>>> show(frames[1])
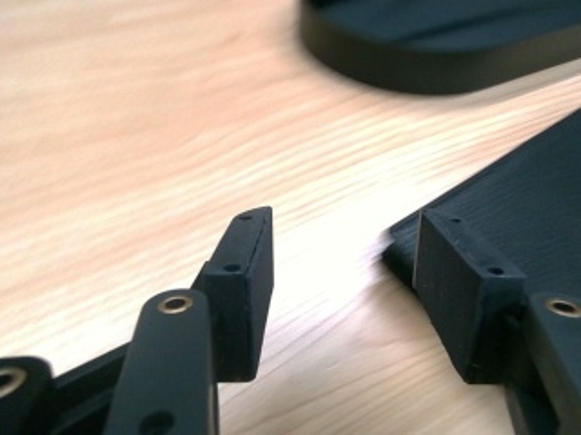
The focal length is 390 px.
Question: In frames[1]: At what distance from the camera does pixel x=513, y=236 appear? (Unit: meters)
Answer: Roughly 0.161 meters.

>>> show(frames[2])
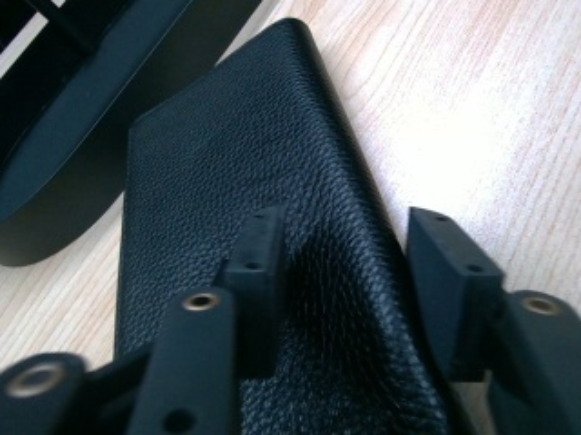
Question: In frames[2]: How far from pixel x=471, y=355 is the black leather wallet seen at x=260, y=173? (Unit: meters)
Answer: Roughly 0.078 meters.

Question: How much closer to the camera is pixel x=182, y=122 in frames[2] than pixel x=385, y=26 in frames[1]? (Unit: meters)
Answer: 0.116 meters.

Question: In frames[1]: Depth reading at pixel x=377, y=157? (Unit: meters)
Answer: Roughly 0.195 meters.

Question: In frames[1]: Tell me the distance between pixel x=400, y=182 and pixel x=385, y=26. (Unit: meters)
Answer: Roughly 0.160 meters.

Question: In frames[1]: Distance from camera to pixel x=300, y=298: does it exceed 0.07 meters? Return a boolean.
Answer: True

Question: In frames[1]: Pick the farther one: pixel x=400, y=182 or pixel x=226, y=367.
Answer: Pixel x=400, y=182.

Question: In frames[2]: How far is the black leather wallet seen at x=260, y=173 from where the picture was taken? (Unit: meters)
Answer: Roughly 0.122 meters.

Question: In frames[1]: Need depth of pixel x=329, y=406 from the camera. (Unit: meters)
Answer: Roughly 0.121 meters.

